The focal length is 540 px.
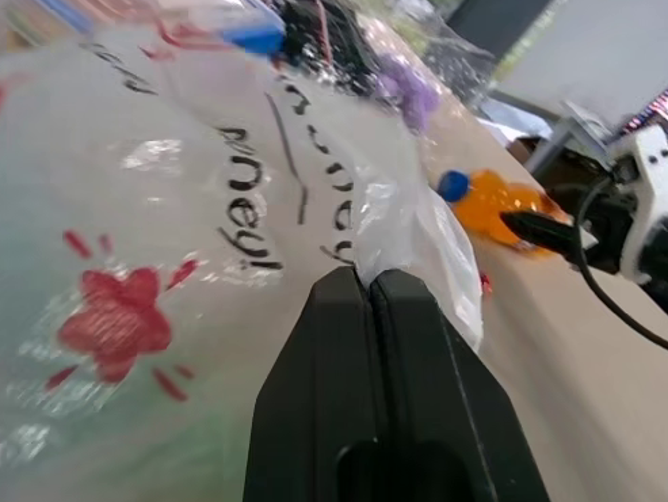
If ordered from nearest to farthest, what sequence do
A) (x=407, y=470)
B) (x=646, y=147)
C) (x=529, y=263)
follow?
(x=407, y=470), (x=646, y=147), (x=529, y=263)

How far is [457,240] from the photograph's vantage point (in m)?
0.14

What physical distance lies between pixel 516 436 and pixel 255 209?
78 mm

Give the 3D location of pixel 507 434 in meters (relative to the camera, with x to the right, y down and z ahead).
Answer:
(0.020, 0.021, 0.062)

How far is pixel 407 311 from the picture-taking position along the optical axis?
77 mm

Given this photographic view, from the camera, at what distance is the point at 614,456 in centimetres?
37.2

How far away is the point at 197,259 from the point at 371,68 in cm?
43.9

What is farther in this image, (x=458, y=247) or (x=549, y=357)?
(x=549, y=357)

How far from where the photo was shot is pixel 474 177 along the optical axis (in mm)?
462

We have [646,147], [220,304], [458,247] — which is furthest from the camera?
[646,147]

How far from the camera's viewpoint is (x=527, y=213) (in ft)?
1.44

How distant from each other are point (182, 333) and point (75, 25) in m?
0.21

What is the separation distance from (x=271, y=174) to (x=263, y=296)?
3.3 centimetres

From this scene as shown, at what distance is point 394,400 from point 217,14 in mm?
341

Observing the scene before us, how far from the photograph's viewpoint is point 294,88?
140mm

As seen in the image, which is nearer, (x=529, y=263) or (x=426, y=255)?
(x=426, y=255)

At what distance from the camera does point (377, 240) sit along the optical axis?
0.11m

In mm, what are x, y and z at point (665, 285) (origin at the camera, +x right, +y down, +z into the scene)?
(224, 23, 366)

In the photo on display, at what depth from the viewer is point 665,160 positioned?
34.9 centimetres

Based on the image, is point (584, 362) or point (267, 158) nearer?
point (267, 158)

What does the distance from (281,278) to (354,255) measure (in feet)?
0.05

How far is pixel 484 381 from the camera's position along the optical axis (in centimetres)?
6.8

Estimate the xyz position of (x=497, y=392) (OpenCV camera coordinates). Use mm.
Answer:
(20, 18, 67)
